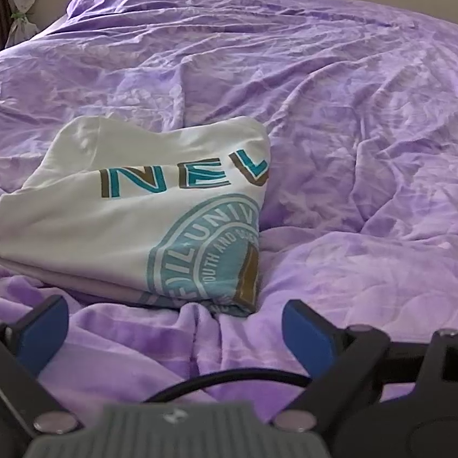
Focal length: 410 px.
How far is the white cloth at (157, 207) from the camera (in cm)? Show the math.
Real size ≈ 23.6 cm
Edges: (10, 193), (258, 217)
Size in pixels = √((258 − 10)² + (217 − 193)²) = 249 px
Depth = focal length × real size / size in pixels = 410 × 23.6 / 249 = 38.9 cm
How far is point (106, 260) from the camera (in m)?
0.330
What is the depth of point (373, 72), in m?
0.742
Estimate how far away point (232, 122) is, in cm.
53.8
